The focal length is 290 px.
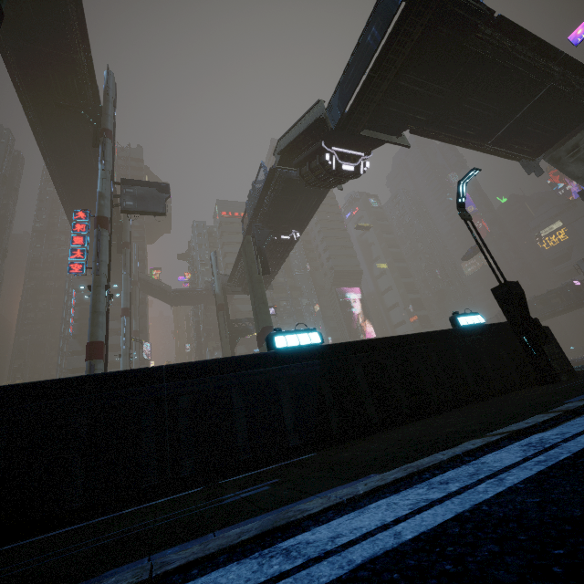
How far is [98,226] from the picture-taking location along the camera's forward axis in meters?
18.9

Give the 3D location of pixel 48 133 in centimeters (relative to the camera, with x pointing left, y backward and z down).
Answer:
(2237, -2686, -1456)

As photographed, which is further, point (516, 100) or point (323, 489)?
point (516, 100)

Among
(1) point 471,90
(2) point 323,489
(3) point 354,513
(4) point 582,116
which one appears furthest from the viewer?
(4) point 582,116

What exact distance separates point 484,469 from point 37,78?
3498 centimetres

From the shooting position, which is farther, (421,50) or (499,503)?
(421,50)

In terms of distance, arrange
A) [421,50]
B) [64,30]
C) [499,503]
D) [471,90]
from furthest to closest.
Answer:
1. [64,30]
2. [471,90]
3. [421,50]
4. [499,503]

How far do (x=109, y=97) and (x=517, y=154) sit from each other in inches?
1303

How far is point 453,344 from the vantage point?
789 centimetres

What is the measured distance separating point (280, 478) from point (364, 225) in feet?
218

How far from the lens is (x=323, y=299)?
78.1 meters

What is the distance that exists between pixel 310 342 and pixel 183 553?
4.80m

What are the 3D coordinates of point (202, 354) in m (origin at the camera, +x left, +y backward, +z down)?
(17.95, -58.31, 12.48)

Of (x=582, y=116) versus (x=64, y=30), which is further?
(x=64, y=30)

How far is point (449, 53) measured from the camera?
1336 cm

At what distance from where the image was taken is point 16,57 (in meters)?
21.6

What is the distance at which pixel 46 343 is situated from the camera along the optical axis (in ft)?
235

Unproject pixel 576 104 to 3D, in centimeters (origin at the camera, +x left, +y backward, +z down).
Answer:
(-1726, -1773, -1139)

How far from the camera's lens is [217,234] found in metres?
72.8

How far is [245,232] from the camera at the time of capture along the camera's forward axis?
1110 inches

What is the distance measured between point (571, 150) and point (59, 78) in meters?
39.7

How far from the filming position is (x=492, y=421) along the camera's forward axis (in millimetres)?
4094

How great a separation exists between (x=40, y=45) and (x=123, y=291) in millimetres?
21747
